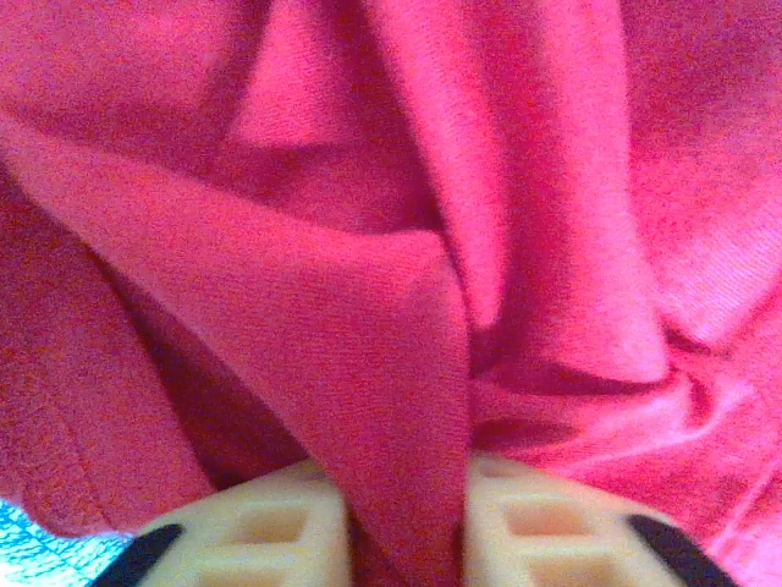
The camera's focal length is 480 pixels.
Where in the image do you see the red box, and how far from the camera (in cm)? no red box in this image
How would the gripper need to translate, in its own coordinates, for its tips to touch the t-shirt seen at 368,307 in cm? left 0.6, up 3.8, back 0.5
